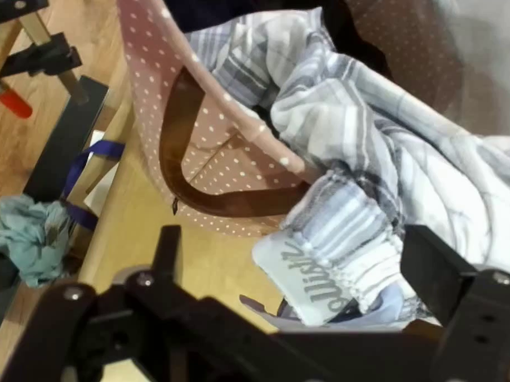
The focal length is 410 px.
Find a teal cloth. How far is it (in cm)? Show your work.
Pixel: (26, 234)
Edge pixels: (14, 264), (54, 201)
Apparent span = √((54 − 14)² + (264 − 201)²) = 75 px
Actual span ≈ 15.8 cm
Distance from the camera = focal length × actual span / apparent span = 410 × 15.8 / 75 = 86.4 cm
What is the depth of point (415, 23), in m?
0.48
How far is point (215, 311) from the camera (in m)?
0.09
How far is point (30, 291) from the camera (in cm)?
104.5
